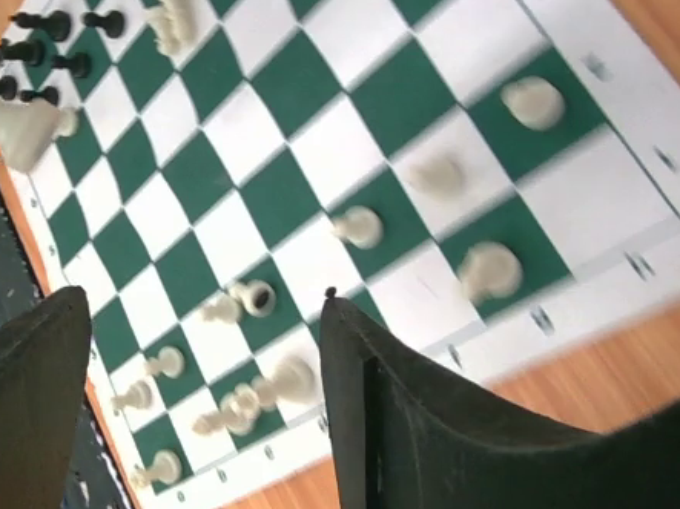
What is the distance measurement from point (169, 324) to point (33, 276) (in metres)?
0.140

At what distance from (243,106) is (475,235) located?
127mm

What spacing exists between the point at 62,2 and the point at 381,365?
0.374 meters

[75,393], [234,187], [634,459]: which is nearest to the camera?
[634,459]

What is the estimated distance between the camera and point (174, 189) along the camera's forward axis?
1.120 ft

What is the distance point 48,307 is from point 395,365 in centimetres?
6.9

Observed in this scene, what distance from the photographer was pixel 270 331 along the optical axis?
0.317m

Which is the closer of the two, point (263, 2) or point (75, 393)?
point (75, 393)

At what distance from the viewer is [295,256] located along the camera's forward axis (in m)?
0.305

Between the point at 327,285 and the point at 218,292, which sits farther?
the point at 218,292

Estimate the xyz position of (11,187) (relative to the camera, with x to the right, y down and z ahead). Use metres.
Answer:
(-0.228, -0.046, 0.427)

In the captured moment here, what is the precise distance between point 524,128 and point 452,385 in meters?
0.175

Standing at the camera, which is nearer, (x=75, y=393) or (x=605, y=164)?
(x=75, y=393)

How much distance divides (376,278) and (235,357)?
0.091 meters

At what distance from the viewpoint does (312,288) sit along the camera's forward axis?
0.302 m

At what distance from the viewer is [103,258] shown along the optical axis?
0.377 m

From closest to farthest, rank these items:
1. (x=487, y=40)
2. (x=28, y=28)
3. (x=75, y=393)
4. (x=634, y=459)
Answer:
(x=634, y=459)
(x=75, y=393)
(x=487, y=40)
(x=28, y=28)

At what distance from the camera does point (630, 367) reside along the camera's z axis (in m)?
0.241

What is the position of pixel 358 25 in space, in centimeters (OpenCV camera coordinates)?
(0.7, -9.6, 27.8)

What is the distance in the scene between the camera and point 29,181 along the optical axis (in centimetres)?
41.2

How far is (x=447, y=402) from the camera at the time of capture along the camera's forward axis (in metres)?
0.085

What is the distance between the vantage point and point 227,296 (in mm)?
323

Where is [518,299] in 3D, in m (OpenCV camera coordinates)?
(0.063, 0.016, 0.256)
